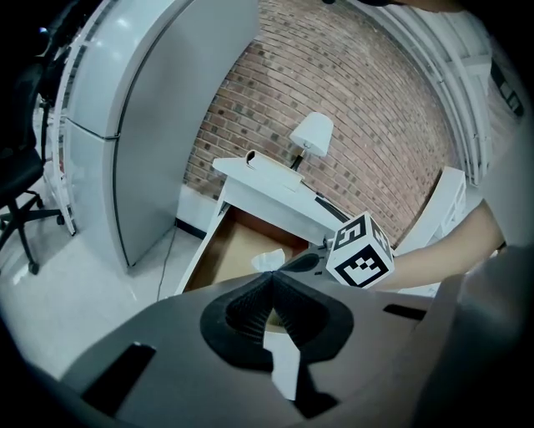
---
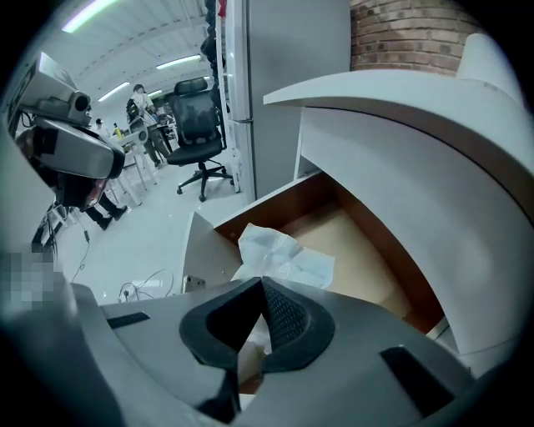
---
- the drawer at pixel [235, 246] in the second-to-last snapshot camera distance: 38 cm
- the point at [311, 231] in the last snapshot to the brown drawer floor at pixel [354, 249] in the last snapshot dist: 9 cm
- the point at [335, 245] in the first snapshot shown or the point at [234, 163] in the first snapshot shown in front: The point at [335, 245] in the first snapshot shown
